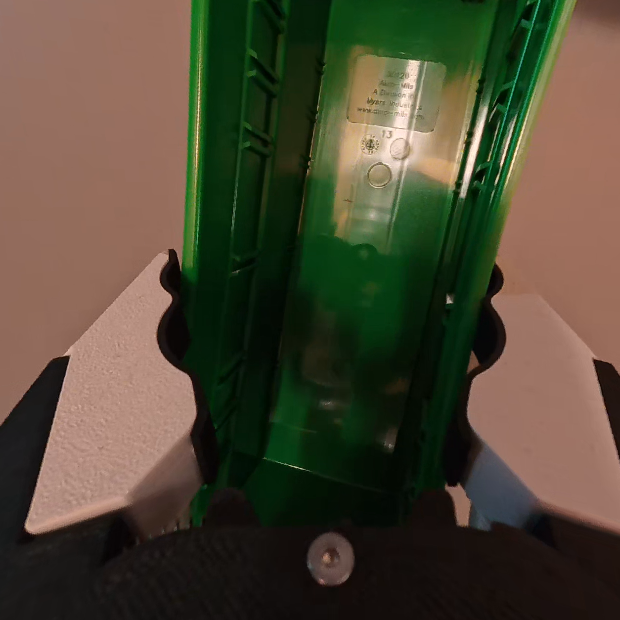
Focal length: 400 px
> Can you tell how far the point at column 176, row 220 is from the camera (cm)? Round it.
35 centimetres
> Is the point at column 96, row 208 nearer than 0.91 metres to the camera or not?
yes
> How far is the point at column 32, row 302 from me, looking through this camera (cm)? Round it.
42 centimetres
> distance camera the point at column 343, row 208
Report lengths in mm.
200 millimetres
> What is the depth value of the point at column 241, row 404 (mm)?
200 millimetres
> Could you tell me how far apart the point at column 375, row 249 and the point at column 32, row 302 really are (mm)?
388 millimetres
